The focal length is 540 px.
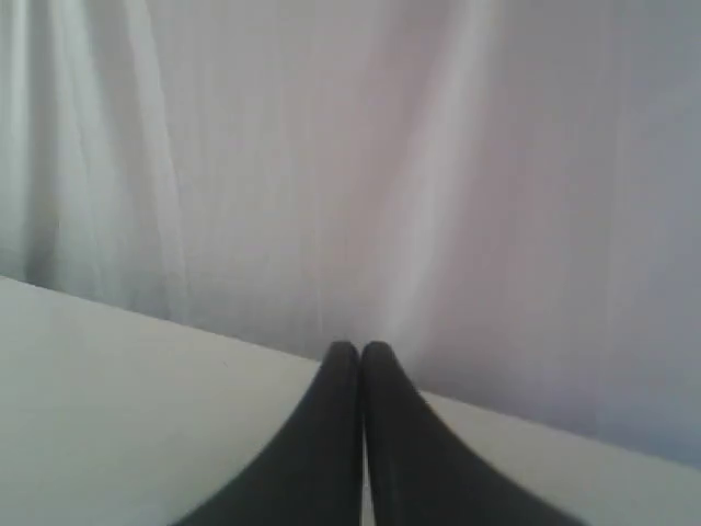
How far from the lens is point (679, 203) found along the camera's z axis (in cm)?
66.1

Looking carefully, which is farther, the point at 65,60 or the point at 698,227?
the point at 65,60

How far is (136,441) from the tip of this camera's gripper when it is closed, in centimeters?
65.6

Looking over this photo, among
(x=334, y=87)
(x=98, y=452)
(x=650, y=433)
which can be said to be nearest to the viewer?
(x=98, y=452)

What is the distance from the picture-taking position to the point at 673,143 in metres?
0.647

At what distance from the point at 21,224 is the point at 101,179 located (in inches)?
14.09

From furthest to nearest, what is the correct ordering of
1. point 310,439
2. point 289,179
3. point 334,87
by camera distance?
point 289,179, point 334,87, point 310,439

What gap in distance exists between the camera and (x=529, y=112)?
2.361 feet

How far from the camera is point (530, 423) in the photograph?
742mm

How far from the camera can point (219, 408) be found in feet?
2.468

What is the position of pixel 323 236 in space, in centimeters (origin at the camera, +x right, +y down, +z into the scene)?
(-4.5, -0.8, 94.4)

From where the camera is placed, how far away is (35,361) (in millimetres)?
866

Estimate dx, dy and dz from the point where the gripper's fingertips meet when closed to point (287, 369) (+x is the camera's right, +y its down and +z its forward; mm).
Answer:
(-101, 173, 744)

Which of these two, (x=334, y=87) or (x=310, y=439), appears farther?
(x=334, y=87)

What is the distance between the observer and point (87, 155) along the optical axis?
1204 millimetres

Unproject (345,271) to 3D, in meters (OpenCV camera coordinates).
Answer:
(-0.007, 0.053, 0.938)

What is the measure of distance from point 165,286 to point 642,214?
0.920m

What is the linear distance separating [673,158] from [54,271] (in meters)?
1.345

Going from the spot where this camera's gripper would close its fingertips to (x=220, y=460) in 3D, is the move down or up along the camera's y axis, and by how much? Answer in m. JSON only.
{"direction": "down", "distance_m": 0.229}

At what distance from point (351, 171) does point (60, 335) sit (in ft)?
1.934

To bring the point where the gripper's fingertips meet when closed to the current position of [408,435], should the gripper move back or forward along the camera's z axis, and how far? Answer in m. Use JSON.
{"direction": "back", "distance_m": 0.040}

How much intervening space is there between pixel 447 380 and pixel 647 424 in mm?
283

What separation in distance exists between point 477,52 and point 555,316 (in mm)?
383

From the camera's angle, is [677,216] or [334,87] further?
[334,87]

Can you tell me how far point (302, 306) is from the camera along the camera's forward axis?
3.282ft

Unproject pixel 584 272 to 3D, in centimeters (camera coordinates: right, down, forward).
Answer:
(31.9, 4.3, 73.8)

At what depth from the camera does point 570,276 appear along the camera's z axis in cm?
74.9
